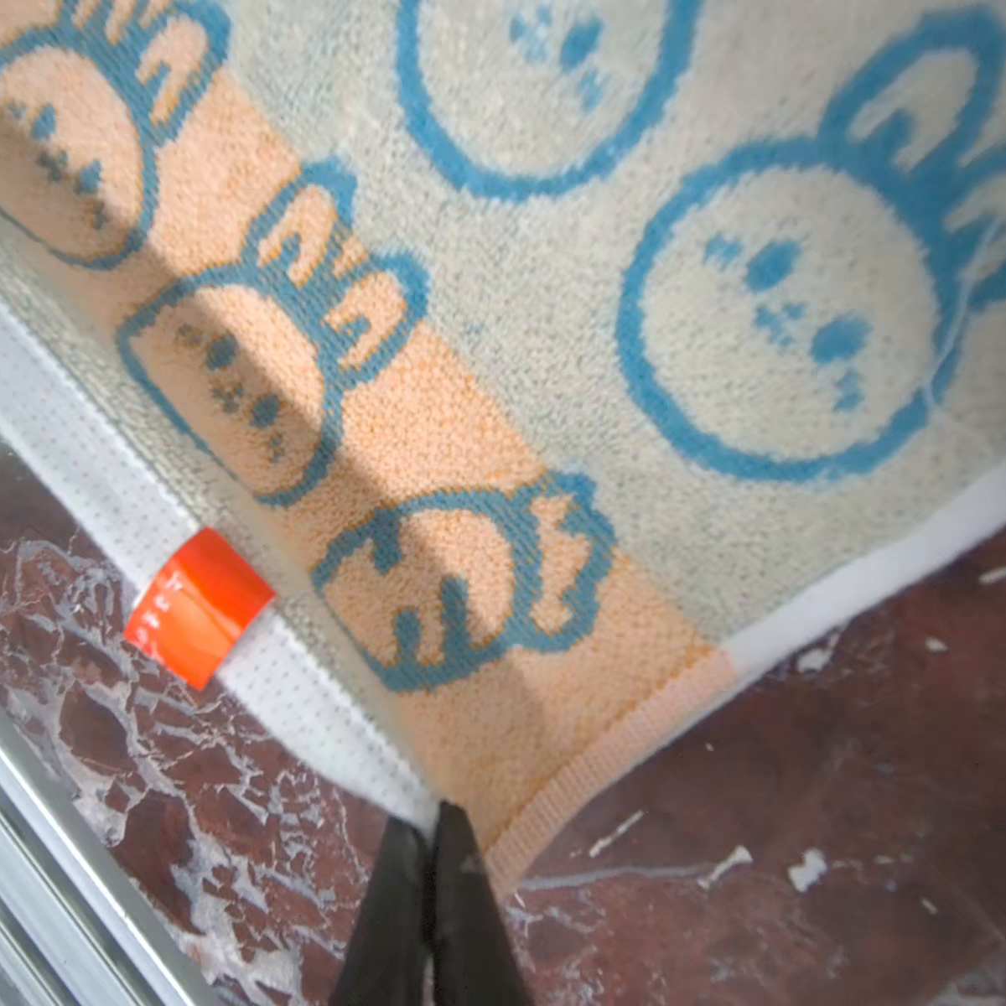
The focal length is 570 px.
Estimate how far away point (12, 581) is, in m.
0.153
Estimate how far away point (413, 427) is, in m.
0.109
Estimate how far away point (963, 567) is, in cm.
9.6
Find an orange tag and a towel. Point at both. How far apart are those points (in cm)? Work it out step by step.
Orange tag: pixel (204, 598), depth: about 9.0 cm
Towel: pixel (606, 323), depth: about 9.7 cm
Offset in the image plane: about 7.9 cm
Depth offset = 9.7 - 9.0 = 0.7 cm
Straight-line distance = sqrt(offset in the image plane^2 + depth offset^2) = sqrt(7.9^2 + 0.7^2) = 7.9 cm
